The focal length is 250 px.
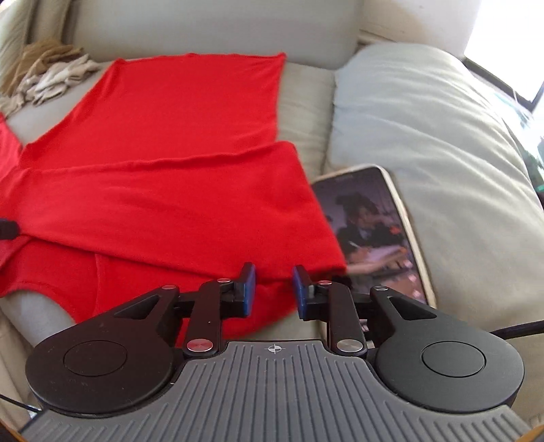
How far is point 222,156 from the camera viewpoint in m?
0.233

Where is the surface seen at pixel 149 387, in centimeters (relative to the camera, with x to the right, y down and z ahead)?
(-2.8, 3.6, 4.0)

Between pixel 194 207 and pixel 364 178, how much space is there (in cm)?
15.7

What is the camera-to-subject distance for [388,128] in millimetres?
265

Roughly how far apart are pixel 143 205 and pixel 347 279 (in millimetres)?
173

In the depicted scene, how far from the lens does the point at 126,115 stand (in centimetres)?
30.6

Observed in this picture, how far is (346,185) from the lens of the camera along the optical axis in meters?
0.236

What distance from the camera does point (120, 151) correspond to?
254mm

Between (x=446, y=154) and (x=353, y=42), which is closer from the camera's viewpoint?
(x=446, y=154)

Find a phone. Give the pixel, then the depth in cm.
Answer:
(370, 231), 20.1 cm

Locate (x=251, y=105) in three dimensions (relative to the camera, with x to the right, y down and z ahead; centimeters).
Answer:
(-3.7, -15.8, 33.5)

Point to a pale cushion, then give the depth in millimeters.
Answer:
(425, 119), 259 millimeters

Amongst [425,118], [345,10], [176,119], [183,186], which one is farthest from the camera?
[345,10]

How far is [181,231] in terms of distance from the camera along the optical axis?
0.179 meters

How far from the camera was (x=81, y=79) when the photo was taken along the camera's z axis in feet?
1.267

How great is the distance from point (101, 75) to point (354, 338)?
61.7 centimetres

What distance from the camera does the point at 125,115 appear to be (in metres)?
0.306

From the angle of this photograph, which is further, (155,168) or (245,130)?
(245,130)

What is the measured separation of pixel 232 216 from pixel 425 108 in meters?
0.280
